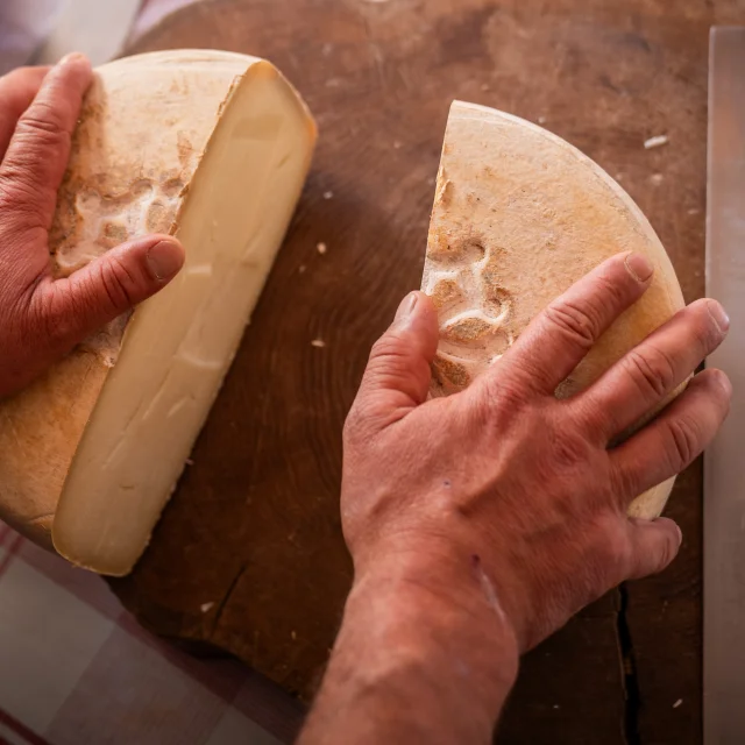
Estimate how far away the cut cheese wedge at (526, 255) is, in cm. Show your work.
Edge pixels: (456, 100), (456, 392)
Physical size: about 14.3 cm
Size in the image = 392 - 100 = 292 px
Focal length: about 980 px
Depth = focal length * physical size / size in the image = 980 * 14.3 / 292 = 48.0 cm
